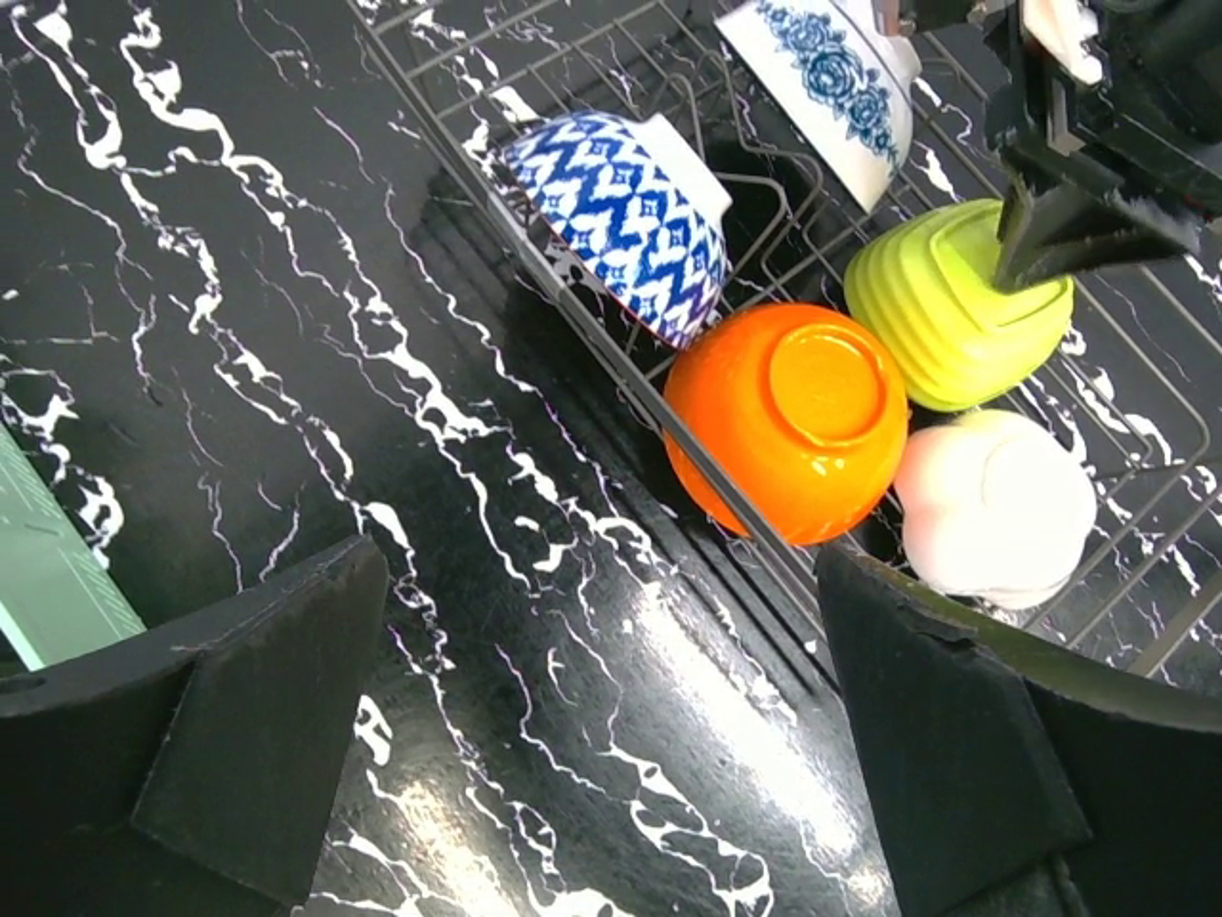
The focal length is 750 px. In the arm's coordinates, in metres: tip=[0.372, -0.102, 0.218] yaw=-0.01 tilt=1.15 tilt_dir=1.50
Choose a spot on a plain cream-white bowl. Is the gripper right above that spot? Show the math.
Plain cream-white bowl: at (993, 507)
Spot straight below the gripper: (549, 628)
Error right in the image ≈ 0.191 m
Error up in the image ≈ 0.051 m
Image right, in the arm's axes = (cos(yaw), sin(yaw)) = (cos(-0.01), sin(-0.01)) = (1.000, -0.010)
Image up, in the arm's axes = (-sin(yaw), cos(yaw)) = (0.010, 1.000)
Move = error right × image right + error up × image up = 0.191 × (1.000, -0.010) + 0.051 × (0.010, 1.000) = (0.192, 0.049) m
Goal = tip + move = (0.372, -0.102) + (0.192, 0.049) = (0.564, -0.053) m
Length of the move = √(0.192² + 0.049²) = 0.198 m
Lined up (within 0.02 m)? 0.198 ≥ 0.02, so no
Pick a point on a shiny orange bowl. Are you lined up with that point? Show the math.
Shiny orange bowl: at (795, 421)
Spot straight below the gripper: (549, 628)
Error right in the image ≈ 0.093 m
Error up in the image ≈ 0.079 m
Image right, in the arm's axes = (cos(yaw), sin(yaw)) = (cos(-0.01), sin(-0.01)) = (1.000, -0.010)
Image up, in the arm's axes = (-sin(yaw), cos(yaw)) = (0.010, 1.000)
Move = error right × image right + error up × image up = 0.093 × (1.000, -0.010) + 0.079 × (0.010, 1.000) = (0.094, 0.078) m
Goal = tip + move = (0.372, -0.102) + (0.094, 0.078) = (0.466, -0.024) m
Length of the move = √(0.094² + 0.078²) = 0.122 m
Lined up (within 0.02 m)? 0.122 ≥ 0.02, so no
